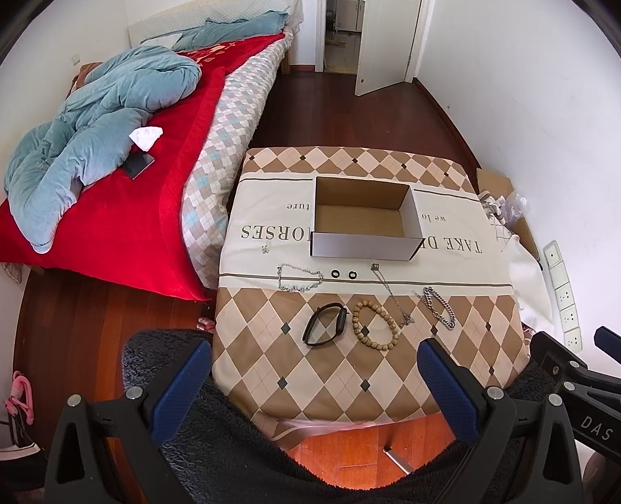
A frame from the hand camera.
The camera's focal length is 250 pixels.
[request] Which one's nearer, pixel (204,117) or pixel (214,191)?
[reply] Pixel (214,191).
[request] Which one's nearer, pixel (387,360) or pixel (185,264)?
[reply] Pixel (387,360).
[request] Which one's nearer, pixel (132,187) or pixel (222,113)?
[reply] Pixel (132,187).
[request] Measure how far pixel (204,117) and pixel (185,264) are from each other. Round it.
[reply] Roughly 42 centimetres.
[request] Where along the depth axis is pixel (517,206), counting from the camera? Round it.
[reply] Roughly 81 centimetres.
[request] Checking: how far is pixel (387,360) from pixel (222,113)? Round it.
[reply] Roughly 77 centimetres.
